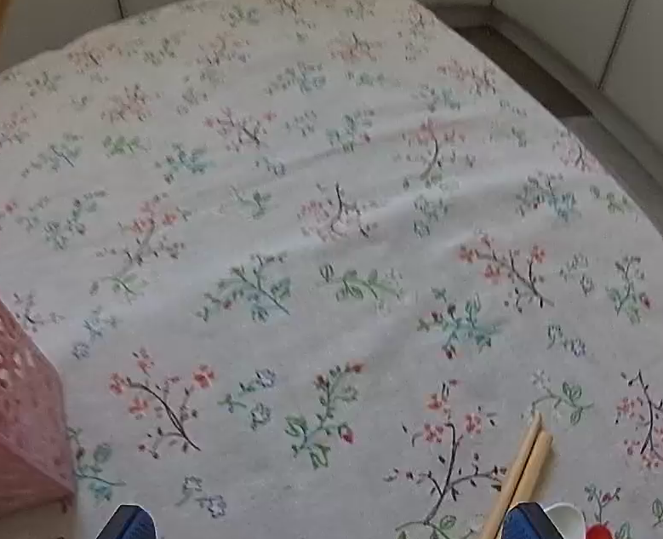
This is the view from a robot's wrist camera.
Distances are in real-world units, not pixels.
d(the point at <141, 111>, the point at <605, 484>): 0.411 metres
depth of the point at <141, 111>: 0.396 metres
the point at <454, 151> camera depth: 0.362 metres
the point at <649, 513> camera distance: 0.206 metres
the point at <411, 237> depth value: 0.306 metres
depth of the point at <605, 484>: 0.217 metres
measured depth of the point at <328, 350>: 0.259 metres
